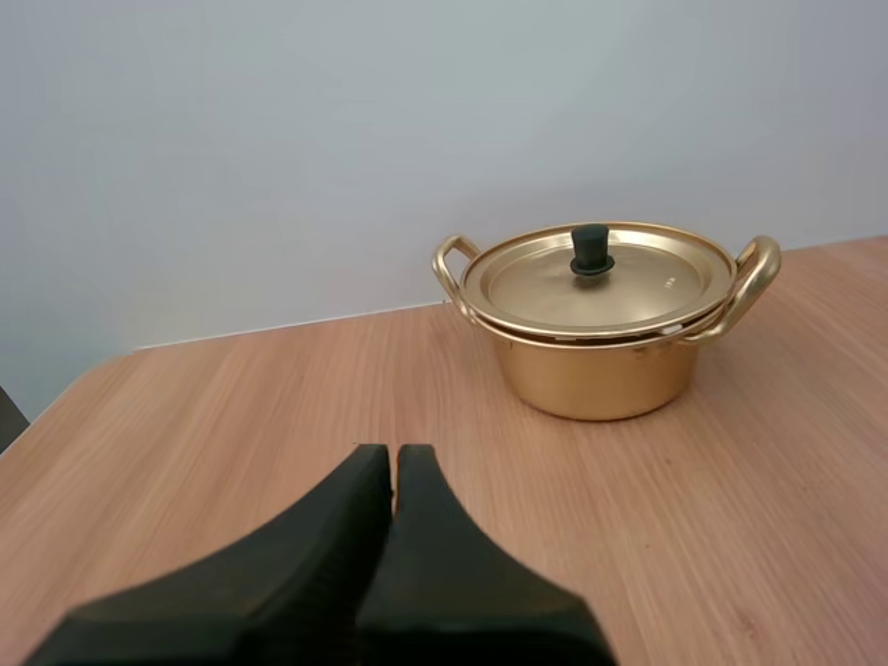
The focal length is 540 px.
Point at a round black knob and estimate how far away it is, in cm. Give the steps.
Pixel: (590, 260)
Endpoints: (592, 224), (592, 275)
Span in pixels = 275 - 224 = 51 px
Actual span: about 3.2 cm
Distance = focal length * actual span / span in pixels = 540 * 3.2 / 51 = 33.9 cm
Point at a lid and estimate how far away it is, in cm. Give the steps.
Pixel: (612, 278)
Endpoints: (464, 289), (734, 272)
Span in pixels = sqrt((734 - 464)^2 + (289 - 272)^2) = 271 px
Actual span: about 16.2 cm
Distance = focal length * actual span / span in pixels = 540 * 16.2 / 271 = 32.3 cm
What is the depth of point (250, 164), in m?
0.44
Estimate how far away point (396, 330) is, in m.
0.47
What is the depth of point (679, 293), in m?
0.31
